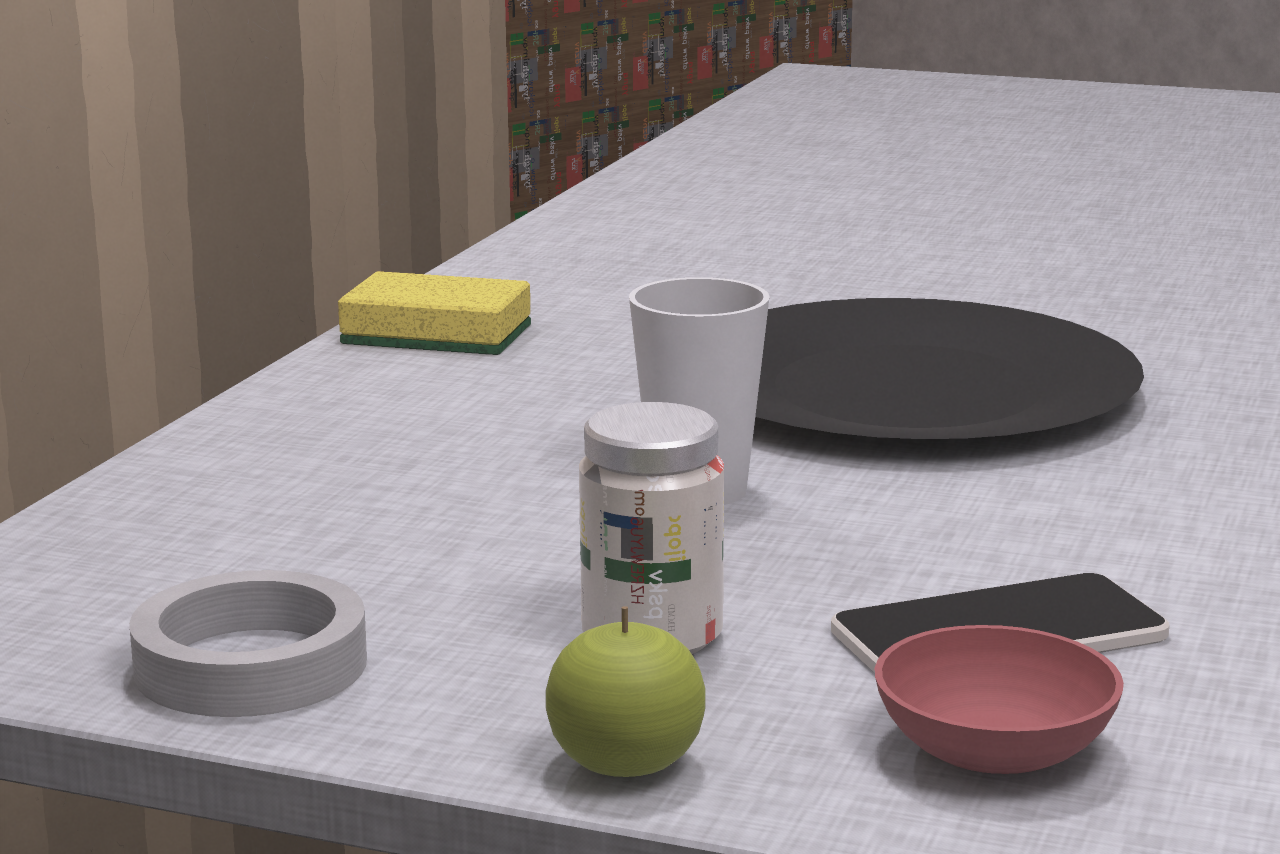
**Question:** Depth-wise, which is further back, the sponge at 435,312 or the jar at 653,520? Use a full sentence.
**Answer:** Between the sponge at 435,312 and the jar at 653,520, the one lying at greater depth is the sponge.

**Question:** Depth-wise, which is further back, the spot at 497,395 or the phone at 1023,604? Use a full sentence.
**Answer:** Between the spot at 497,395 and the phone at 1023,604, the one lying at greater depth is the spot at 497,395.

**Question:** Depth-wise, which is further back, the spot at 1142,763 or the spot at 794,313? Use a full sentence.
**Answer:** Between the spot at 1142,763 and the spot at 794,313, the one lying at greater depth is the spot at 794,313.

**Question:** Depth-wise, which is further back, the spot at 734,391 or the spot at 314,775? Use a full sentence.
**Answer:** Between the spot at 734,391 and the spot at 314,775, the one lying at greater depth is the spot at 734,391.

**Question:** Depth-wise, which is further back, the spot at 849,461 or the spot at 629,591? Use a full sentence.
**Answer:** Between the spot at 849,461 and the spot at 629,591, the one lying at greater depth is the spot at 849,461.

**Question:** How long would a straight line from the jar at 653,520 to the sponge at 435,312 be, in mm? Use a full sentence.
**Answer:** The actual distance between the jar at 653,520 and the sponge at 435,312 is close to 481 mm.

